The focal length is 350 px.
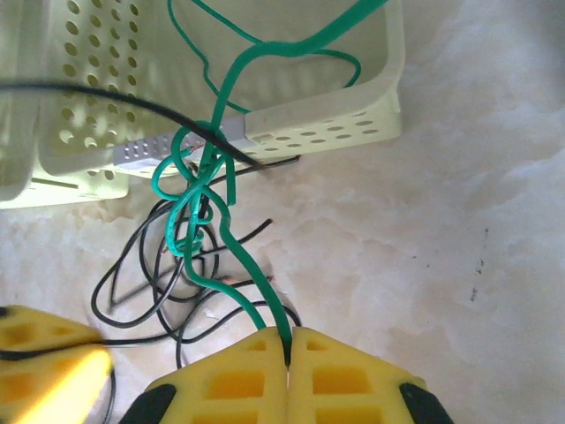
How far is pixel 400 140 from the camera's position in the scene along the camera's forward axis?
198mm

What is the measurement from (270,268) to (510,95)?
6.47 inches

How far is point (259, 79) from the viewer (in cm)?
24.1

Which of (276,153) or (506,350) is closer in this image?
(506,350)

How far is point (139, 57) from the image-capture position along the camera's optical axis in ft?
0.899

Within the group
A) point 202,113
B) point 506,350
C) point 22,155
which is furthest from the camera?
point 22,155

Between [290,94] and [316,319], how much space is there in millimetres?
144

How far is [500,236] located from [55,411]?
0.203m

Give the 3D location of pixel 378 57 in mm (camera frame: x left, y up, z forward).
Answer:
(-57, 94, 206)

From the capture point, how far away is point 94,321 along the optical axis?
0.288 metres

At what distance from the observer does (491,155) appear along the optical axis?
0.178 metres

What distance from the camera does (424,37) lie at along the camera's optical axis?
0.651 feet

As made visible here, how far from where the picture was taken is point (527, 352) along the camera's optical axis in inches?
6.38

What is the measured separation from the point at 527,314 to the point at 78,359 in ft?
0.645

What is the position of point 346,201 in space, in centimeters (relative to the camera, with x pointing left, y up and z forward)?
(-3.8, 0.8, 20.8)

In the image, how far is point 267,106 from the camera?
0.236m

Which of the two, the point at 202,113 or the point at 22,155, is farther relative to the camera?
the point at 22,155
